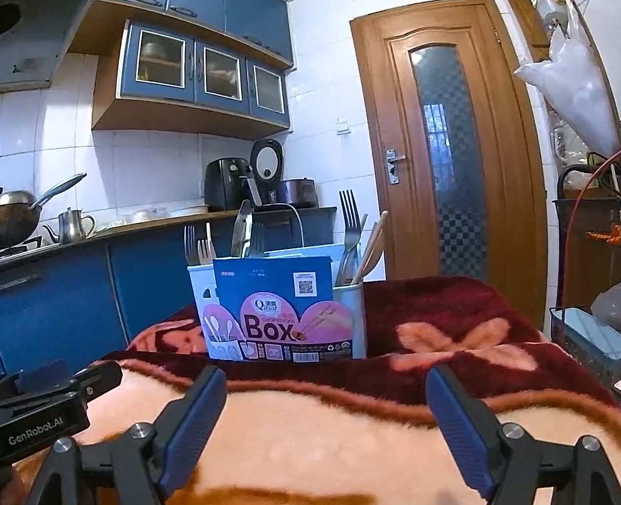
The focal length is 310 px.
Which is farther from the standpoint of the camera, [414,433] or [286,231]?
[286,231]

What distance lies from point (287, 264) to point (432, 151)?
1.358 meters

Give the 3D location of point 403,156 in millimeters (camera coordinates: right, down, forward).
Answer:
(460, -492, 1434)

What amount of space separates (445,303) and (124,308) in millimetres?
773

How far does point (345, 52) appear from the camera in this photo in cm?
150.5

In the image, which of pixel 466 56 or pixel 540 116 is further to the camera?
pixel 466 56

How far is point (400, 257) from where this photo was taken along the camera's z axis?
5.000 ft

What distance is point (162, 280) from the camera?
0.823 meters

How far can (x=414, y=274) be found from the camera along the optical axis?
150.3cm

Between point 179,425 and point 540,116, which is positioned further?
point 540,116

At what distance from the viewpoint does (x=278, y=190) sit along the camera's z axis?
5.114 ft

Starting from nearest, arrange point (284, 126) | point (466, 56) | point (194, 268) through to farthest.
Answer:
point (194, 268), point (466, 56), point (284, 126)

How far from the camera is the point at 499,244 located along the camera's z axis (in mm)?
1263

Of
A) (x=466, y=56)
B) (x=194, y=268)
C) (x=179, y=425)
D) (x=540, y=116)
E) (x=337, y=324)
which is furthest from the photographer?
(x=466, y=56)

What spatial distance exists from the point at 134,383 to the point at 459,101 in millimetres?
1620

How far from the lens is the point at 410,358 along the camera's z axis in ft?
0.865

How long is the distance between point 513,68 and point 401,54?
1.944 feet

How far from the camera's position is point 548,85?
451 millimetres

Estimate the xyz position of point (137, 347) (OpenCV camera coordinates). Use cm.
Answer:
(-28.2, 14.5, 41.6)

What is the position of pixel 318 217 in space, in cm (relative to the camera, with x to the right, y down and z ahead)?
(3.9, -18.5, 158.9)

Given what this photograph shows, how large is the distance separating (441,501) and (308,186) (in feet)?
5.147

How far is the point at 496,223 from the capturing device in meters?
1.260

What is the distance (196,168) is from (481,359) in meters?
1.605
